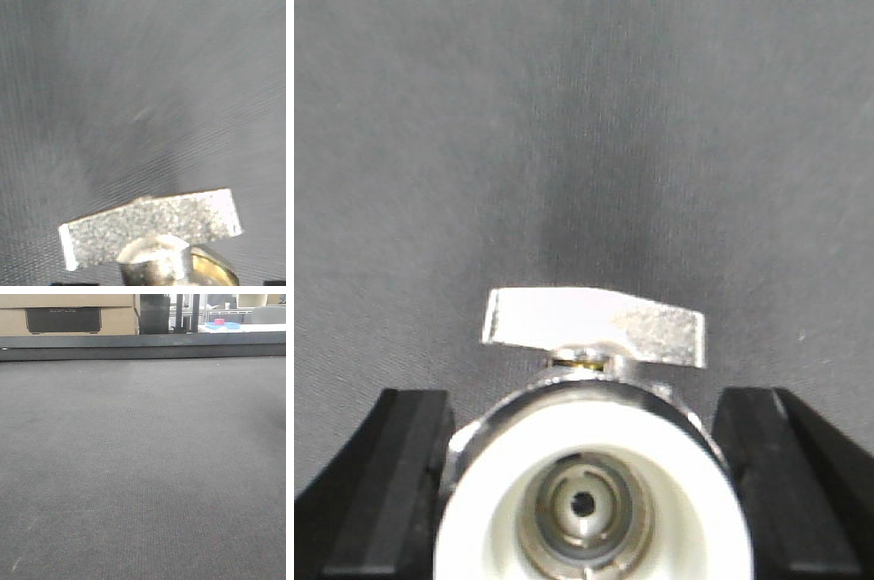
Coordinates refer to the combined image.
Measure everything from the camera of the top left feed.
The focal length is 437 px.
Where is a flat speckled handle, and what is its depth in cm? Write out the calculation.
Pixel: (153, 226)
Opposite edges: (62, 247), (235, 205)
Size in pixels = √((235 - 62)² + (247 - 205)²) = 178 px
Real size ≈ 4.7 cm
Distance = focal length · real size / size in pixels = 437 · 4.7 / 178 = 11.5 cm
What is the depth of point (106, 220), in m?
0.111
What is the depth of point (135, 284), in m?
0.105
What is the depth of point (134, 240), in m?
0.108
